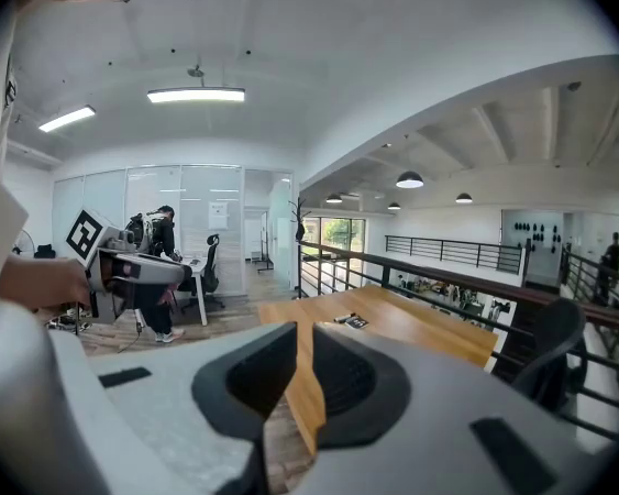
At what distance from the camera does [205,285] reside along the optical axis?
2.062 meters

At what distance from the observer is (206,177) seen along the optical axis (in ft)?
7.801

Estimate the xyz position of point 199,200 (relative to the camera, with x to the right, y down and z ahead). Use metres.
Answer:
(-1.822, -0.769, 2.389)

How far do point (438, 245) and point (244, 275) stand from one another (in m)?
7.219

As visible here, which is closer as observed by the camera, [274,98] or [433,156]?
[274,98]

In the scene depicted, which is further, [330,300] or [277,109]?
[277,109]

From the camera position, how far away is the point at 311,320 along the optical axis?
0.872m

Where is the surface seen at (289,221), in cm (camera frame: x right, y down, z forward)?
(-37.8, -49.2, 311.1)

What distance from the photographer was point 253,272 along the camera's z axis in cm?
434.6

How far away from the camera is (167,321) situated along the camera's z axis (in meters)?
1.438

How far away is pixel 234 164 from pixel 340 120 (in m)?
1.846

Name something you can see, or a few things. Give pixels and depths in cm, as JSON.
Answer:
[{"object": "table", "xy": [401, 320], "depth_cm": 82.6}]

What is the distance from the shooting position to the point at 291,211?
2.965 m

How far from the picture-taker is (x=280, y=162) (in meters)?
2.834

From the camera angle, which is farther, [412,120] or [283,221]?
[283,221]

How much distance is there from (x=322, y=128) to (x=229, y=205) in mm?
1969

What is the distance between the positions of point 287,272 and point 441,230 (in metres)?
6.456

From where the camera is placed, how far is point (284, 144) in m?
2.798
